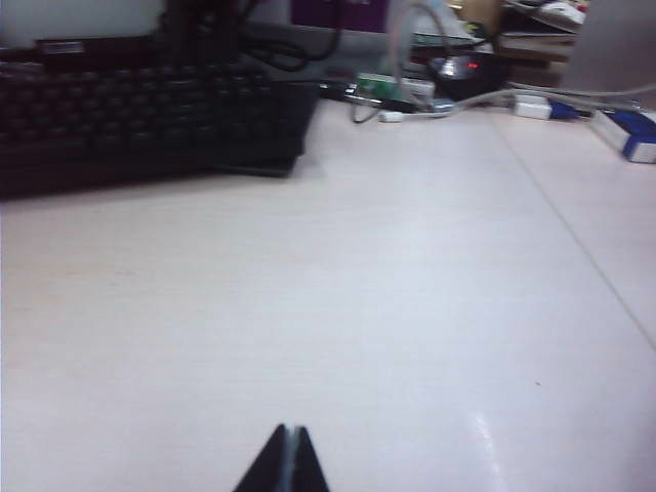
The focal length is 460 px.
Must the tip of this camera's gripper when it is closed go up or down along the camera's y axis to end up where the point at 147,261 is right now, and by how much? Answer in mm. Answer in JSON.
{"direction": "up", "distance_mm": 28}

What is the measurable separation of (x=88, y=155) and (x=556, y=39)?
575 millimetres

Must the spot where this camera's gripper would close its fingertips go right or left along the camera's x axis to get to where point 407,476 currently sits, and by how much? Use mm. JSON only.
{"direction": "right", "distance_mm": 41}

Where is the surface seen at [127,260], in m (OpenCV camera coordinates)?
(-0.138, 0.009, 0.309)

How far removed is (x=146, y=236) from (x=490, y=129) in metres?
0.394

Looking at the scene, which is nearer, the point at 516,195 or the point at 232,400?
the point at 232,400

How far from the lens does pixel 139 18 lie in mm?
533

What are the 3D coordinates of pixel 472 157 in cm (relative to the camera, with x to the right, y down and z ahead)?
(13.9, -9.2, 47.8)

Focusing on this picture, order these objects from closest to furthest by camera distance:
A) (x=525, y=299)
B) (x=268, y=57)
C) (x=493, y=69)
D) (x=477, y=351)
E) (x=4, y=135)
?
1. (x=477, y=351)
2. (x=525, y=299)
3. (x=4, y=135)
4. (x=268, y=57)
5. (x=493, y=69)

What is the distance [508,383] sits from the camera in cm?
25.6

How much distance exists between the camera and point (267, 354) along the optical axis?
0.847 ft

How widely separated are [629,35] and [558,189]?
0.269m

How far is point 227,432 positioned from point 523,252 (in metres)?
0.249

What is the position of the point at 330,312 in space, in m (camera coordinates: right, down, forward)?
(-0.004, 0.040, 0.287)

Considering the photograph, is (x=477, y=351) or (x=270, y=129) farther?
(x=270, y=129)

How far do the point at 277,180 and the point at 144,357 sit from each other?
0.666ft

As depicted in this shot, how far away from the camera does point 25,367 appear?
0.239 meters

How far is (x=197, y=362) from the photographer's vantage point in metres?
0.251

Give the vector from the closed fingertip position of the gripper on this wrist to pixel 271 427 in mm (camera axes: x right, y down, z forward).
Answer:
(-22, 49, 130)

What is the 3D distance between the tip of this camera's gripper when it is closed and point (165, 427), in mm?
151

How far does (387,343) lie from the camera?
272mm

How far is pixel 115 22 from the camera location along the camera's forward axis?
0.532m

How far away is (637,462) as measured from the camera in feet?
0.738

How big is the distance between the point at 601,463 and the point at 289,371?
0.159m

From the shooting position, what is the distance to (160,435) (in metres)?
0.217

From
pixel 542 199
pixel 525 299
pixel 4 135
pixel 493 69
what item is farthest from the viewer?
pixel 493 69

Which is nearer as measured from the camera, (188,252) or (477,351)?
(477,351)
